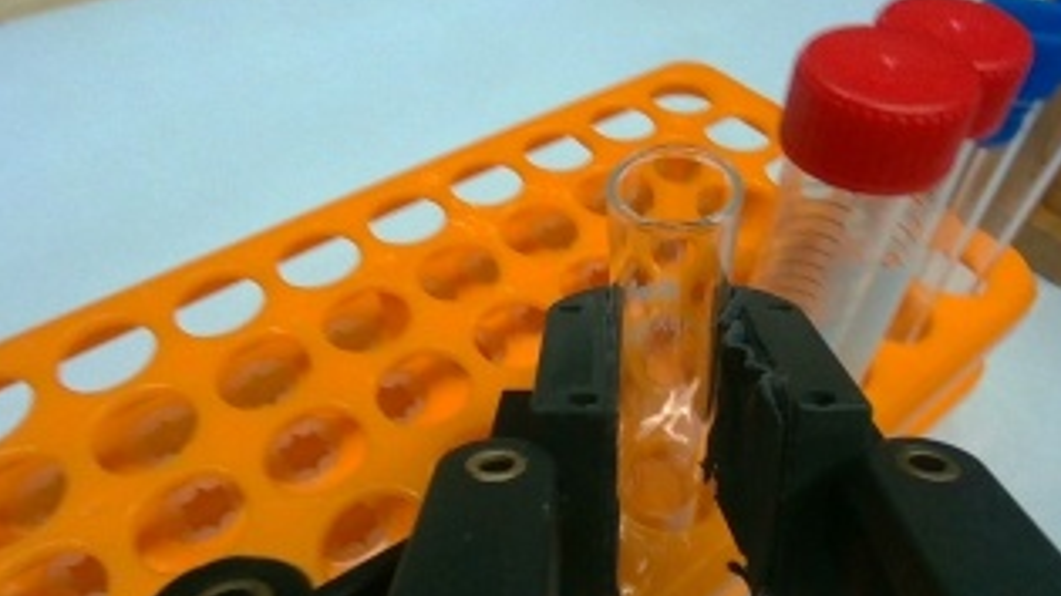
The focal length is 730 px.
A hand reaching in from which edge of the photo is more likely to knock the orange rack at (x=220, y=419), right or left?
left
Is the horizontal gap from the red cap at (x=880, y=109) to the right edge bigger than half the image width?
no
